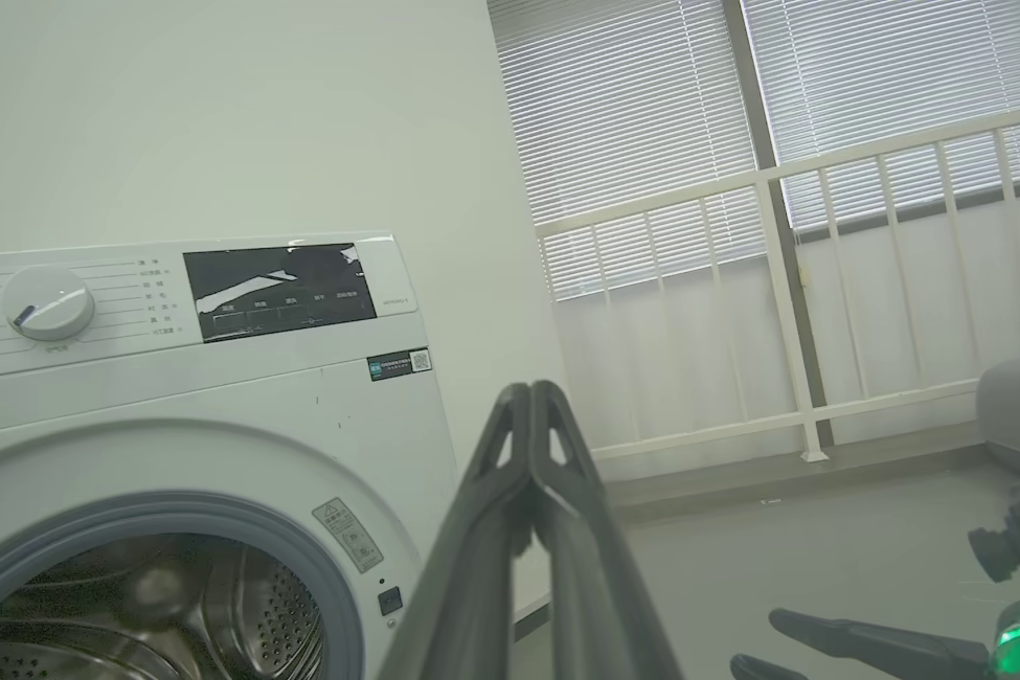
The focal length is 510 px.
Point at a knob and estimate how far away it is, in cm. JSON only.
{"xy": [48, 296], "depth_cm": 36.7}
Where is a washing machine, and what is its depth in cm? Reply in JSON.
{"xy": [174, 461], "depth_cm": 41.9}
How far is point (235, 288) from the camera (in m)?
0.46
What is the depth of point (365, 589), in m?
0.51
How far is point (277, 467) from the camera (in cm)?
46.7
